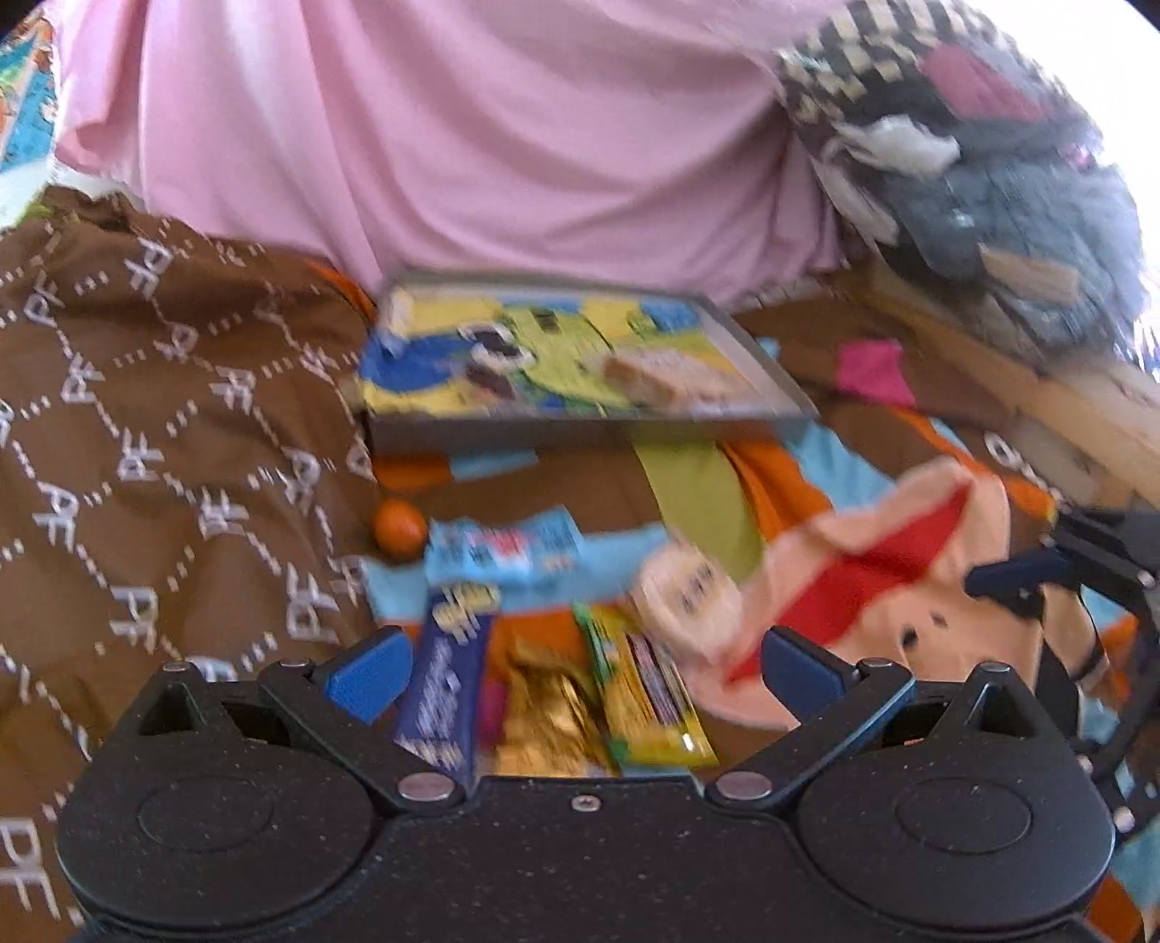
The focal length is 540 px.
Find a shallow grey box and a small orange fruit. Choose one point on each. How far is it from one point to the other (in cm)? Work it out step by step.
Shallow grey box: pixel (396, 434), depth ≈ 33.9 cm
Small orange fruit: pixel (400, 525), depth ≈ 31.3 cm
Offset across the image ≈ 6.0 cm
Depth offset = 33.9 − 31.3 = 2.6 cm
Total distance = √(offset across the image² + depth offset²) = √(6.0² + 2.6²) = 6.5 cm
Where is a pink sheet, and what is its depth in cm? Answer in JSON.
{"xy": [589, 138], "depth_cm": 49.7}
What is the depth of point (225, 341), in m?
0.293
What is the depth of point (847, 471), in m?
0.434
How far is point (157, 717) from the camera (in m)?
0.069
